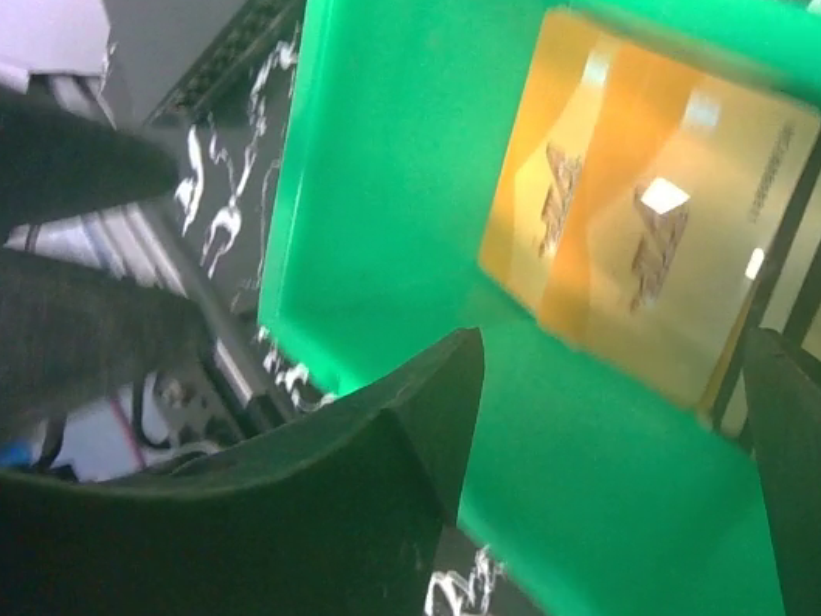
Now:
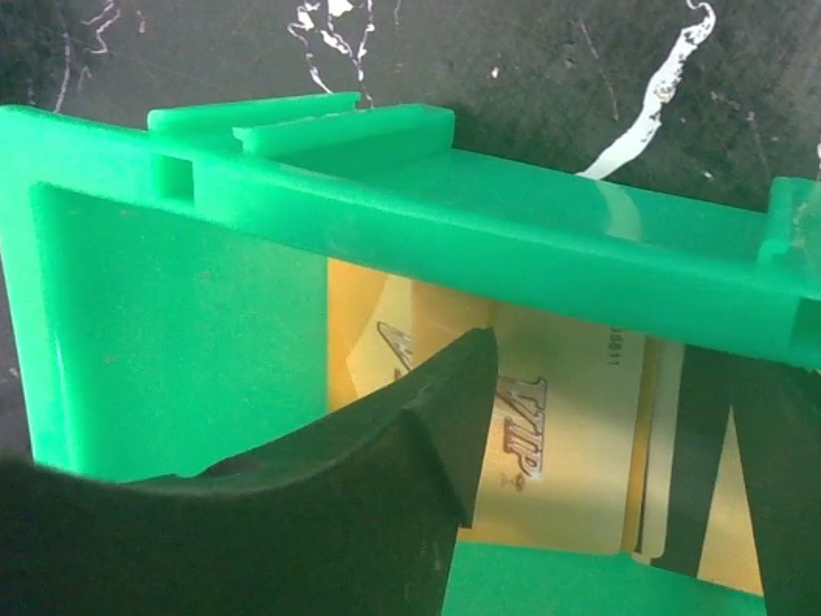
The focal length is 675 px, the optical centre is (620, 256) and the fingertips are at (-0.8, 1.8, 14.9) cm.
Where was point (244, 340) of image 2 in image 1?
[444, 128]
